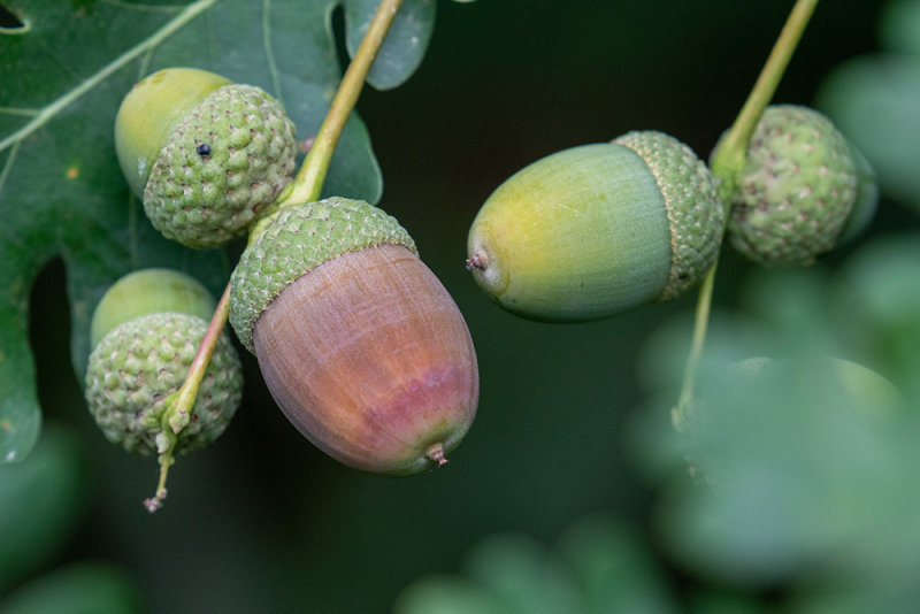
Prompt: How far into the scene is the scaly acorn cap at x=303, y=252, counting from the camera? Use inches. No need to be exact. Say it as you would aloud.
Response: five inches

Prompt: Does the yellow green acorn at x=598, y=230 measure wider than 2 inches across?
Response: no

